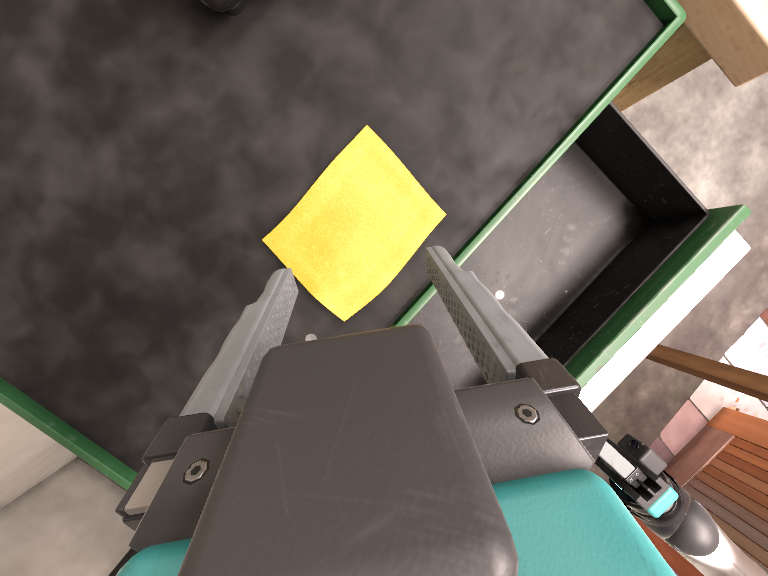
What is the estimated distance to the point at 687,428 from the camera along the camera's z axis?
1388 millimetres

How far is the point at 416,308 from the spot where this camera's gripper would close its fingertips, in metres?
0.107

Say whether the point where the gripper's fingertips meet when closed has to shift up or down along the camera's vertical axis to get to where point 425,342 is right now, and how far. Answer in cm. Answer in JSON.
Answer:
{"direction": "down", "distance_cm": 2.1}

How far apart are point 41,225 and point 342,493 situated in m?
0.380

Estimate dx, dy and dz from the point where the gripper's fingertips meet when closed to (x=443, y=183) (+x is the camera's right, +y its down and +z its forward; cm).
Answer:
(7.1, -8.8, 9.1)

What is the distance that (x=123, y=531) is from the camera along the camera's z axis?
3.803 ft

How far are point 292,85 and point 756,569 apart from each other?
0.820 meters

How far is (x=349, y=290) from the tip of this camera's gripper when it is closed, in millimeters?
94

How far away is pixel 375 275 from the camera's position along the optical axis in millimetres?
259

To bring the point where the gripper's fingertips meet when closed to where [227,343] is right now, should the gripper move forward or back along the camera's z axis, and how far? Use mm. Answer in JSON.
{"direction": "back", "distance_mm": 63}

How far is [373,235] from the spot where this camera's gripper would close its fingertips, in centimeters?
9.6

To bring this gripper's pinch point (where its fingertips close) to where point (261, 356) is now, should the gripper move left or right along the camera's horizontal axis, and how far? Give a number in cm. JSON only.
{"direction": "left", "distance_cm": 3.3}

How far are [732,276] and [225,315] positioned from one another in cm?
212.2

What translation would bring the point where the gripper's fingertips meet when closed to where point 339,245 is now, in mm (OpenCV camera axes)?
(-28, -29, 88)

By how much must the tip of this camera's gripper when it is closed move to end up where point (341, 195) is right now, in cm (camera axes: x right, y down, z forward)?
(-2.5, -7.4, 8.3)

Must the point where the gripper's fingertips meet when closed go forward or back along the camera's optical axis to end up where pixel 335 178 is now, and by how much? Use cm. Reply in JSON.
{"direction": "forward", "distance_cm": 8.0}

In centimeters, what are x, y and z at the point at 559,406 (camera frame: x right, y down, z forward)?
(4.4, 3.0, 6.8)

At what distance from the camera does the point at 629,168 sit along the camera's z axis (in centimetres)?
35.6

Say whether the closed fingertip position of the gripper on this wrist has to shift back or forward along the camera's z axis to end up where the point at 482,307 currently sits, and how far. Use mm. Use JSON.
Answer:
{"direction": "back", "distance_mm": 63}

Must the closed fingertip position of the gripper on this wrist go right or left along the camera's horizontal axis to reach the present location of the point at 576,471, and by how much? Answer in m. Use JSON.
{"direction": "right", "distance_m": 0.047}
